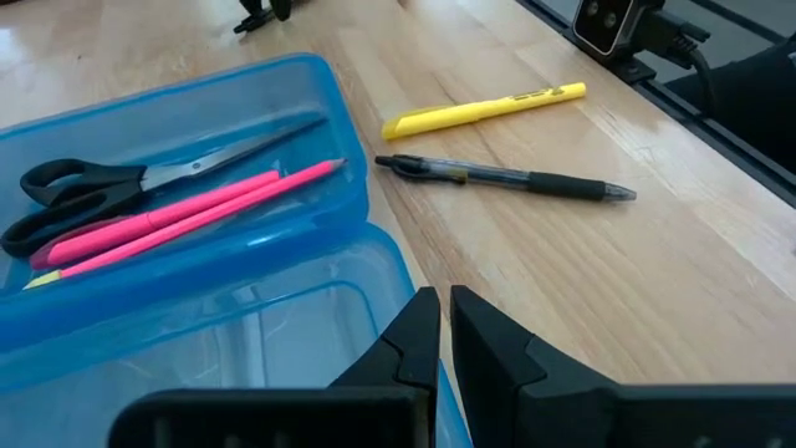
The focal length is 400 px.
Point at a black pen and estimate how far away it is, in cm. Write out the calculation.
Pixel: (510, 178)
Edge pixels: (377, 163), (636, 193)
Apparent size = √((636 - 377)² + (193 - 163)²) = 261 px
True size ≈ 14.4 cm
Distance = focal length · true size / apparent size = 400 · 14.4 / 261 = 22.1 cm
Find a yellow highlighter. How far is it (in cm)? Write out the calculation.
Pixel: (484, 111)
Edge pixels: (381, 129), (585, 86)
Apparent size = √((585 - 381)² + (129 - 86)²) = 208 px
True size ≈ 13.7 cm
Distance = focal length · true size / apparent size = 400 · 13.7 / 208 = 26.3 cm
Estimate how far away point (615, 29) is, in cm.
26.4
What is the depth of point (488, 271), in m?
0.199
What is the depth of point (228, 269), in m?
0.186
